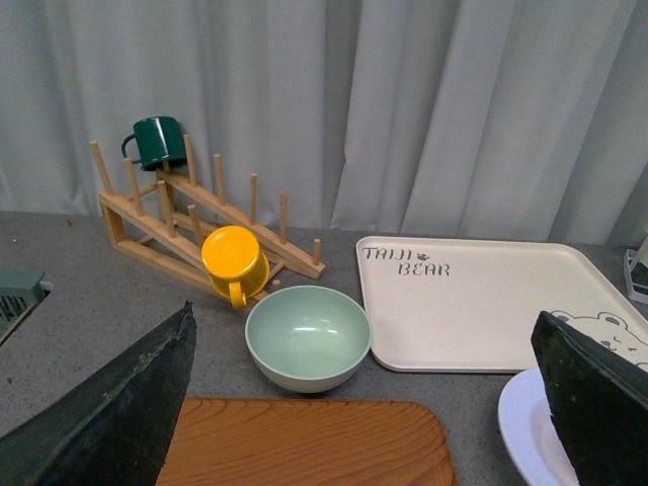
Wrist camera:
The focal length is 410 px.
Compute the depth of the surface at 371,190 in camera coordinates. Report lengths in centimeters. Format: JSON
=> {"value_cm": 69}
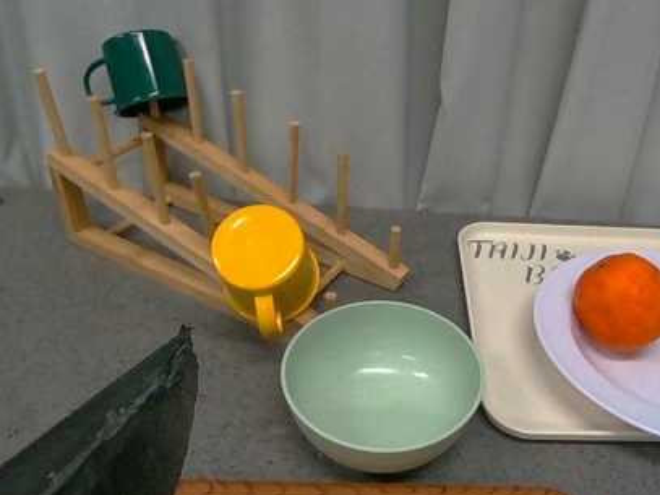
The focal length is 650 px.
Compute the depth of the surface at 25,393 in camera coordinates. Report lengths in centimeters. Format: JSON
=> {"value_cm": 51}
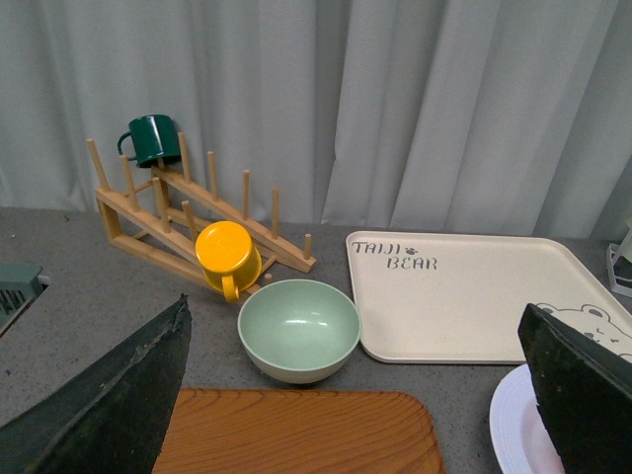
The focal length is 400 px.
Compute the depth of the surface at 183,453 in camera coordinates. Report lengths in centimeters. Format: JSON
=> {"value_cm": 35}
